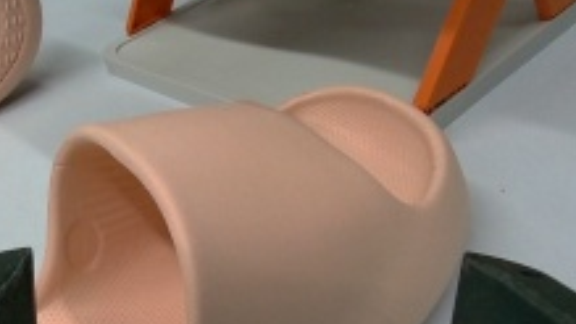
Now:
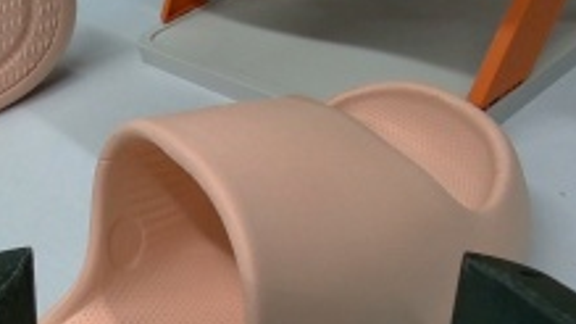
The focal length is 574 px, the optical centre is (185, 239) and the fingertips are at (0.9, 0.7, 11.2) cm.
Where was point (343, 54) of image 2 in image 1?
[299, 61]
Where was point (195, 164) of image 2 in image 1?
[140, 166]
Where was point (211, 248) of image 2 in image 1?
[166, 248]
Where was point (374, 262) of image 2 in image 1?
[312, 255]
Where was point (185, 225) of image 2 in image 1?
[142, 227]
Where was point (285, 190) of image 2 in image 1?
[225, 189]
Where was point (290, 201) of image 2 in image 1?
[229, 199]
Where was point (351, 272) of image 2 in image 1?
[289, 266]
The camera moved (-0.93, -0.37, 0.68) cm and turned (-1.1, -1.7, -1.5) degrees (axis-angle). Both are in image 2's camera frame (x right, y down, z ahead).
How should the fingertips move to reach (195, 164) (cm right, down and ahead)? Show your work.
Match in image 1: (140, 166)
Lens distortion: small
With the camera's turn undone = (140, 166) rotated by (1.1, 1.7, 1.5) degrees = (159, 154)
Disparity in x = 159 - 195 = -36 px
Pixels from centre = 159 - 185 = -26 px
Depth = (focal length * move right - pixels from centre * move ahead) / disparity = (574 * (-0.93) - (-26) * 0.68) / (-36) = (-533.82 - (-17.68)) / (-36) = -516.14 / (-36) = 14.3 cm
Right of the camera = (x - centre x) * depth / focal length = (195 - 185) * 14.3 / 574 = 0.2 cm
Down from the camera = (y - centre y) * depth / focal length = (164 - 239) * 14.3 / 574 = -1.9 cm
Offset = (right, down, depth) - fingertips = (0.2, -1.9, 14.3) - (0.9, 0.7, 11.2) = (-0.7, -2.6, 3.1) cm
If I closed now, would that point be between the fingertips? no
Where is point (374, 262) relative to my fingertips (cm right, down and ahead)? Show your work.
Match in image 1: (312, 255)
Lens distortion: small
With the camera's turn undone = (312, 255) rotated by (1.1, 1.7, 1.5) degrees = (330, 248)
Disparity in x = 330 - 374 = -44 px
Pixels from centre = 330 - 185 = 145 px
Depth = (focal length * move right - pixels from centre * move ahead) / disparity = (574 * (-0.93) - 145 * 0.68) / (-44) = (-533.82 - 98.6) / (-44) = -632.42 / (-44) = 14.4 cm
Right of the camera = (x - centre x) * depth / focal length = (374 - 185) * 14.4 / 574 = 4.7 cm
Down from the camera = (y - centre y) * depth / focal length = (262 - 239) * 14.4 / 574 = 0.6 cm
Offset = (right, down, depth) - fingertips = (4.7, 0.6, 14.4) - (0.9, 0.7, 11.2) = (3.8, -0.1, 3.2) cm
If I closed now, would that point be between the fingertips? no
